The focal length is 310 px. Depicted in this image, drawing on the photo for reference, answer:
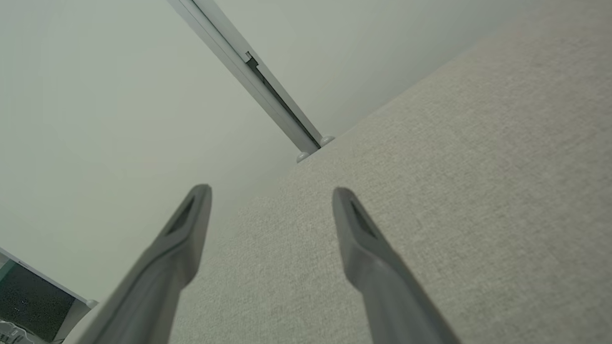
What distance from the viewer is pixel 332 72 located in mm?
658

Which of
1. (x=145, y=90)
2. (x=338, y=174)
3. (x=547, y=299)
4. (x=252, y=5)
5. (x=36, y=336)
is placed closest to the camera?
(x=547, y=299)

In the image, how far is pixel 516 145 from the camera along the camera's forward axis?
0.229m

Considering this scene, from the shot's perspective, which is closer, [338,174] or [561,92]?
[561,92]

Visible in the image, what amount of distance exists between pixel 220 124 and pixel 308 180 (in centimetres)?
40.2

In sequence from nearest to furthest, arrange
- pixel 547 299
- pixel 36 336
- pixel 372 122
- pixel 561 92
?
pixel 547 299 < pixel 561 92 < pixel 372 122 < pixel 36 336

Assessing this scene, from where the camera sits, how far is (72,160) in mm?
734

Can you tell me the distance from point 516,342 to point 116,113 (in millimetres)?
792

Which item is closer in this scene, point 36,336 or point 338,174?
point 338,174

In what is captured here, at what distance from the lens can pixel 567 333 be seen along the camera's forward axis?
140 millimetres

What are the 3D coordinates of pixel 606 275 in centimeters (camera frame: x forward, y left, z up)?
(14.7, -14.0, -4.8)

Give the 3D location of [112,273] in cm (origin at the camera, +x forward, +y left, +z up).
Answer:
(96.7, 65.8, -34.5)

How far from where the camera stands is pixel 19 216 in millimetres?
815

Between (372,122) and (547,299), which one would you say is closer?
(547,299)

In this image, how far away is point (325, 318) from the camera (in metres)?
0.215

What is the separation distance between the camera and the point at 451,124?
0.953 feet

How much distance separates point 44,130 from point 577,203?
3.133 feet

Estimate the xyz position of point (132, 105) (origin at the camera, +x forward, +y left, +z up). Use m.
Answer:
(0.671, 0.402, 0.155)

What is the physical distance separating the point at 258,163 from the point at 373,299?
0.709 m

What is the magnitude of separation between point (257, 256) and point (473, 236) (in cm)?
20.2

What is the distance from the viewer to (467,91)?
1.034 ft

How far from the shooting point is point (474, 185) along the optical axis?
0.735 feet
